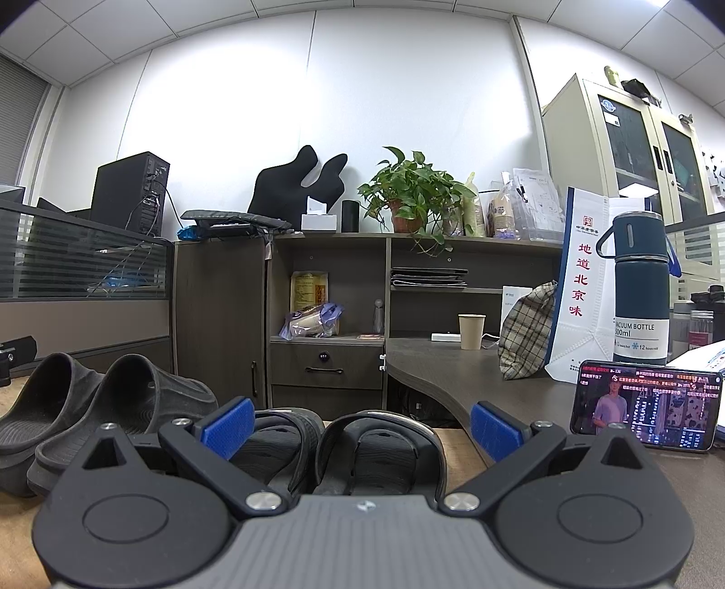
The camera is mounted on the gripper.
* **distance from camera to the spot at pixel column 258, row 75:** 142 cm.
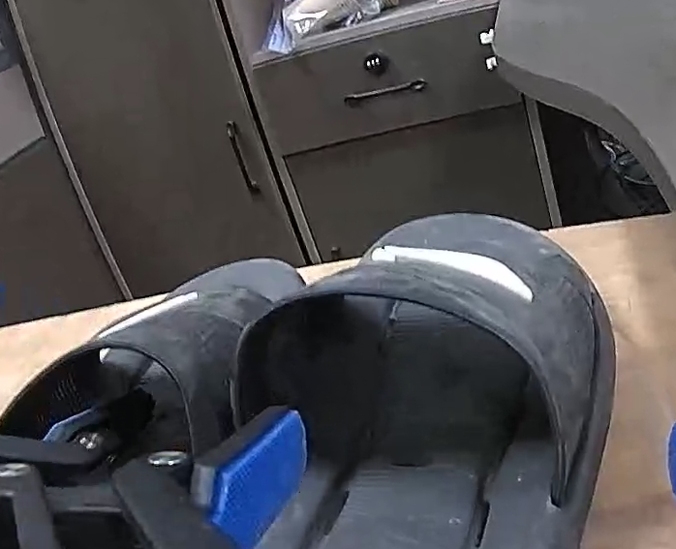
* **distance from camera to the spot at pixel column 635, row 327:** 26 cm.
